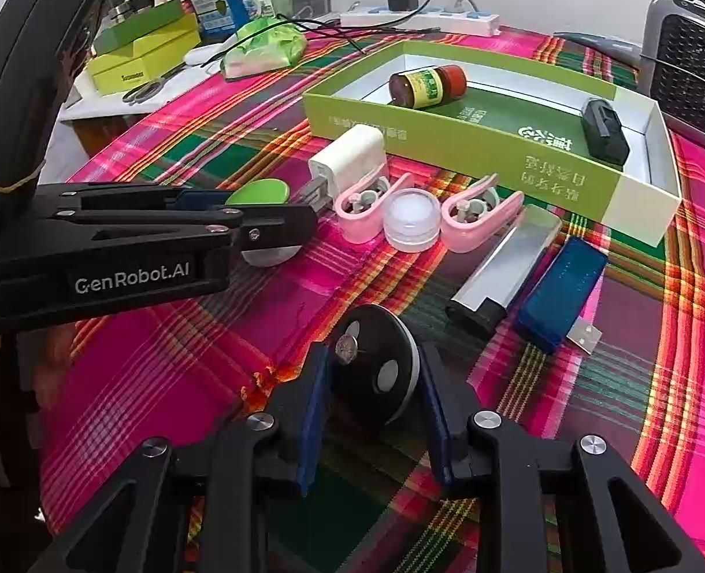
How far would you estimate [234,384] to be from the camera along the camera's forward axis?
0.444ft

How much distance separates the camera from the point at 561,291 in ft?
0.404

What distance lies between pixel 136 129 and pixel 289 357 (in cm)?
38.4

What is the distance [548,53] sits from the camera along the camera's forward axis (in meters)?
0.332

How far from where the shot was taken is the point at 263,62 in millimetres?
348

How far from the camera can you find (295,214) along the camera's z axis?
0.482 feet

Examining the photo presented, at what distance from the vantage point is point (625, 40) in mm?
379

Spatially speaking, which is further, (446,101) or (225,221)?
(446,101)

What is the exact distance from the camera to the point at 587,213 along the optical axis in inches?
6.13

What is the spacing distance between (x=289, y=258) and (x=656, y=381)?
179mm

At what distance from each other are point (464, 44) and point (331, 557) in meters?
0.493

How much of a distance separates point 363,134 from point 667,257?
180mm

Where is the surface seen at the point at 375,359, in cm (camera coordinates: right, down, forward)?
(0.7, 2.3, 10.9)

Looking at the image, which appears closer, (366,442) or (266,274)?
(366,442)

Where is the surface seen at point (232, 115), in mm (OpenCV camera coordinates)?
(-118, -161, 300)

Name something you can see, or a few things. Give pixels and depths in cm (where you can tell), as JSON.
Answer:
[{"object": "silver lighter-like bar", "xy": [507, 269], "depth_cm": 13.9}, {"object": "small clear pot", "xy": [410, 217]}, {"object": "blue USB stick", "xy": [562, 292], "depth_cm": 12.3}, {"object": "black disc", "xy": [377, 365], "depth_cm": 10.7}]

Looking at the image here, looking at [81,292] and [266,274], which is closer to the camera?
[81,292]

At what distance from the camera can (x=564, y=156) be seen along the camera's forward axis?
14.2cm
